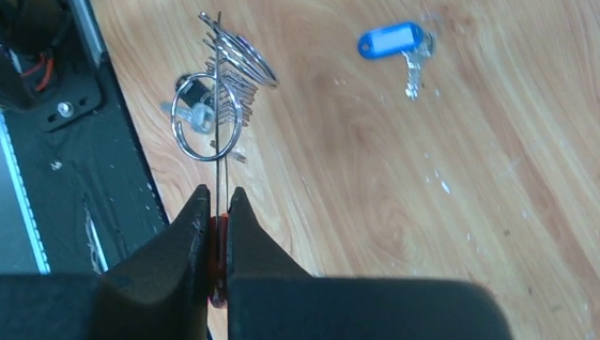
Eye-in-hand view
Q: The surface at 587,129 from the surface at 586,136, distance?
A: 0.5 cm
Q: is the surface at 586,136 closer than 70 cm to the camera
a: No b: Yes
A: b
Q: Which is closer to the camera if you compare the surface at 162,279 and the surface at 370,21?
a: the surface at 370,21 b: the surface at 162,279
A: b
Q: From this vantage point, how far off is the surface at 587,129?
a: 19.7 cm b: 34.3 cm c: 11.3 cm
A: b
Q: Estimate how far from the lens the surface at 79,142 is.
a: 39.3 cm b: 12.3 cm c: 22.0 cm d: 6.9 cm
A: a
